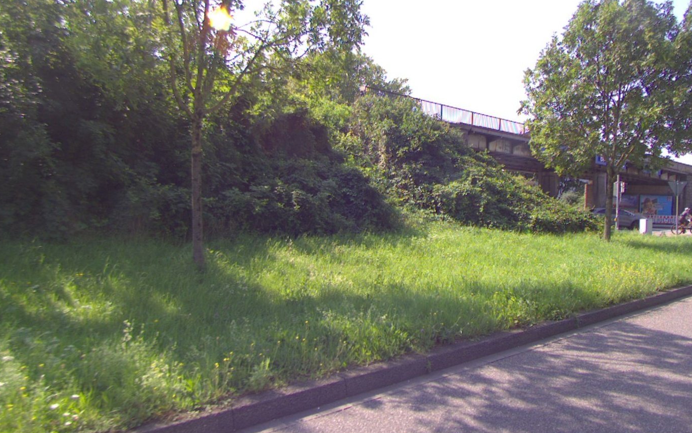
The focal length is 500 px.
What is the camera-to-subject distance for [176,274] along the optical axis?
7367 mm

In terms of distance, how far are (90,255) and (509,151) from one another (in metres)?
34.3

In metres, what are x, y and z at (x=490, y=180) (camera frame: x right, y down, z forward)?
(5.45, -1.30, 18.78)

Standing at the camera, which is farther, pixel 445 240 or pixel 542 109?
pixel 542 109

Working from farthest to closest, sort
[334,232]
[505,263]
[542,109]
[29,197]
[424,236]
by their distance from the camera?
[542,109], [424,236], [334,232], [505,263], [29,197]

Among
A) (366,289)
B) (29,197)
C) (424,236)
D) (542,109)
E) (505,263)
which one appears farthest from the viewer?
(542,109)

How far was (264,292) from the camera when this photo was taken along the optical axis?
6914mm

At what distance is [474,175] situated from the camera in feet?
61.2

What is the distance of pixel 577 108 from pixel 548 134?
1.26 m

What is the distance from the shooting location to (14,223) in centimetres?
870

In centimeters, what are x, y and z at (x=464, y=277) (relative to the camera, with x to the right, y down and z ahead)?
(195, 96, 818)

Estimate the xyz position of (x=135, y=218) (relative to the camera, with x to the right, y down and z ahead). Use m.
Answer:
(-4.24, 0.05, 10.23)

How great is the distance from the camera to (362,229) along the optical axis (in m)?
12.8

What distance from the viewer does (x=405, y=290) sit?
728 centimetres

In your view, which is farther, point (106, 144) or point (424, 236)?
point (424, 236)

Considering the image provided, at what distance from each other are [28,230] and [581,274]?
922 centimetres

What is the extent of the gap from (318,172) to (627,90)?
39.2 feet

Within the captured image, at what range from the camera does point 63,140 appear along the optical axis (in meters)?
10.7

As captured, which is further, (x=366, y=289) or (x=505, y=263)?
(x=505, y=263)

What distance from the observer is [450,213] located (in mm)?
17726

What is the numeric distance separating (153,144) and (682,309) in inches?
464

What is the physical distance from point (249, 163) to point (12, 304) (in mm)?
8131

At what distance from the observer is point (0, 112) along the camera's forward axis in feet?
28.6
